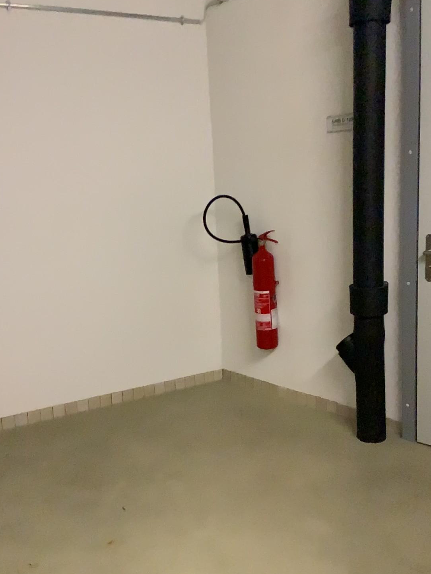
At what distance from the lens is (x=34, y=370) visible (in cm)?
380

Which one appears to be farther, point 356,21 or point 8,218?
point 8,218

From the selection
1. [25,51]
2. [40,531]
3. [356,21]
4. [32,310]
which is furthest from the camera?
[32,310]

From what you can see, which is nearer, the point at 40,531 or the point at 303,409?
the point at 40,531

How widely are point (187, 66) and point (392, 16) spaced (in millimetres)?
1498

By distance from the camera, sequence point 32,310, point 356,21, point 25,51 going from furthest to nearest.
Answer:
point 32,310, point 25,51, point 356,21

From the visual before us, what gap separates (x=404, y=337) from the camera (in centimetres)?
325

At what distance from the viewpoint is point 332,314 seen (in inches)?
144

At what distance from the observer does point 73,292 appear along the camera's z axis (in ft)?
12.6

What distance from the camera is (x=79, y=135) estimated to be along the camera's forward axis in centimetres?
372

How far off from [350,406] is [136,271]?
155cm

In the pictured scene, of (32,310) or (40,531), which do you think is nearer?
(40,531)

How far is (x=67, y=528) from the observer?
8.80 feet

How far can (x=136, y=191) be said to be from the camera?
13.0 feet

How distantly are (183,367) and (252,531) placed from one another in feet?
5.93

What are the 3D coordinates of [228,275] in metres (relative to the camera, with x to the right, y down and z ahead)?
(0.09, -0.08, 4.25)

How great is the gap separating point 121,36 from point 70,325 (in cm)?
176

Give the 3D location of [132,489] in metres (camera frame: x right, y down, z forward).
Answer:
(-0.38, 0.95, 2.98)

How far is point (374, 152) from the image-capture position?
3002 millimetres

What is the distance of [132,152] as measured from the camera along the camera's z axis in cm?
390

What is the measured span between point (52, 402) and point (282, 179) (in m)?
1.94

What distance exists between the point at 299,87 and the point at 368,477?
2097mm

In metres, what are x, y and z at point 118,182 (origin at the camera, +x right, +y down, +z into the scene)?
(-0.60, -0.64, 3.88)
